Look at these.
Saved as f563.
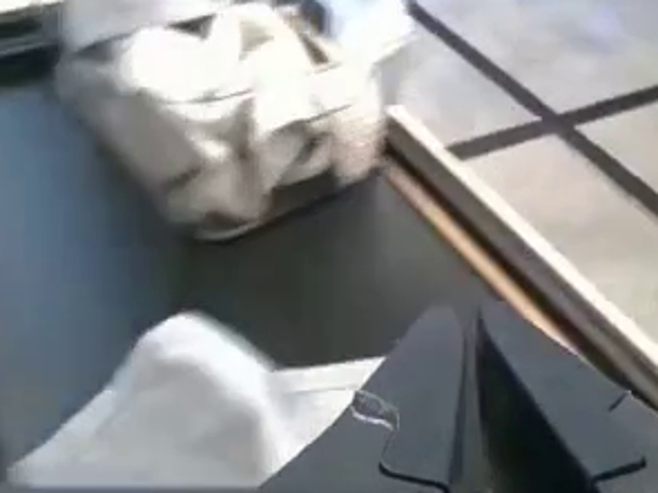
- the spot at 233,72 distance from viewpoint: 426 millimetres
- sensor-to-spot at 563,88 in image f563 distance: 2143 millimetres
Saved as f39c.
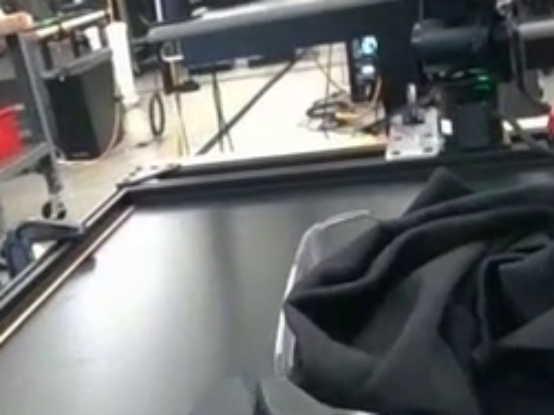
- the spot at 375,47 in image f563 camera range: 429 millimetres
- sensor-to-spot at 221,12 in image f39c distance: 1217 millimetres
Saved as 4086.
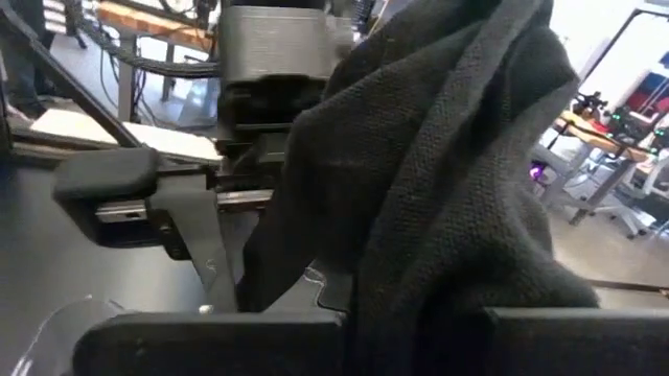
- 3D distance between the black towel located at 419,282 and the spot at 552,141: 3807 millimetres
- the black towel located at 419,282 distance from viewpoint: 61 millimetres
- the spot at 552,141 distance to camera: 3214 millimetres
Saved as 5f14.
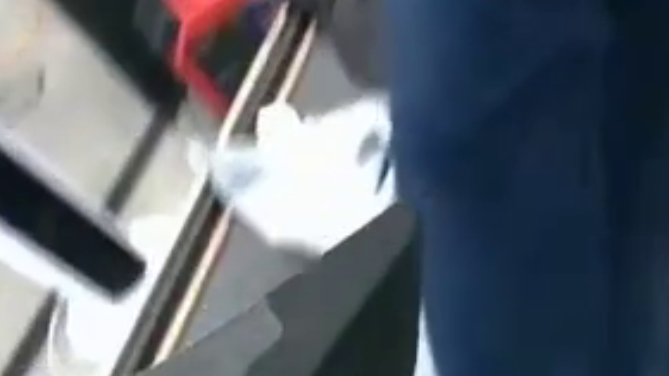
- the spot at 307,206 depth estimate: 586 millimetres
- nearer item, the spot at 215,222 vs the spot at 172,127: the spot at 215,222
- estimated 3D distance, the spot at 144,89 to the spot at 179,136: 155 millimetres
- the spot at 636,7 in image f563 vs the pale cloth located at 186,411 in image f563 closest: the pale cloth located at 186,411 in image f563
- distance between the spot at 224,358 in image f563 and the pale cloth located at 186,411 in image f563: 27 millimetres
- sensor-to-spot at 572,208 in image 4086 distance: 3475 millimetres
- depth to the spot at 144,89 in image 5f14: 1991 millimetres
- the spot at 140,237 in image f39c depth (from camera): 683 millimetres
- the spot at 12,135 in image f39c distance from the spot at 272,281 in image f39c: 3047 millimetres
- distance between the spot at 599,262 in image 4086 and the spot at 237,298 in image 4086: 3559 millimetres
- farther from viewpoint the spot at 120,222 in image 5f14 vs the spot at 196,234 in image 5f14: the spot at 120,222 in image 5f14
